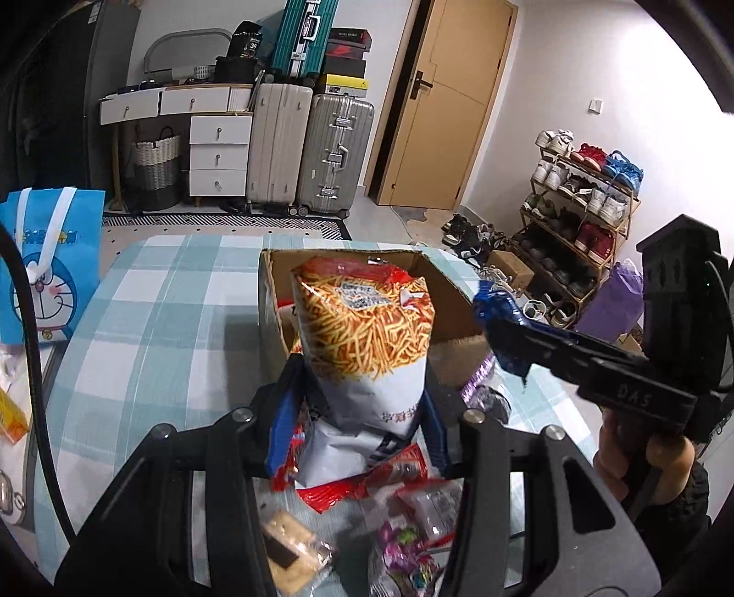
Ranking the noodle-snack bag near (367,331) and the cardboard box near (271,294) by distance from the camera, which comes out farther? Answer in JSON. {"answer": "cardboard box"}
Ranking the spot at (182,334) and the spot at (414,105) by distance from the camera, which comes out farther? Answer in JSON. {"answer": "spot at (414,105)"}
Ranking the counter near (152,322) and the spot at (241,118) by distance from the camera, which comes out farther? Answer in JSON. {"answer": "spot at (241,118)"}
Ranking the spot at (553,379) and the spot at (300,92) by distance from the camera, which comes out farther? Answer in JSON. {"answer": "spot at (300,92)"}
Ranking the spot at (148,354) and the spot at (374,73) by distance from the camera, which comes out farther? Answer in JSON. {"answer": "spot at (374,73)"}
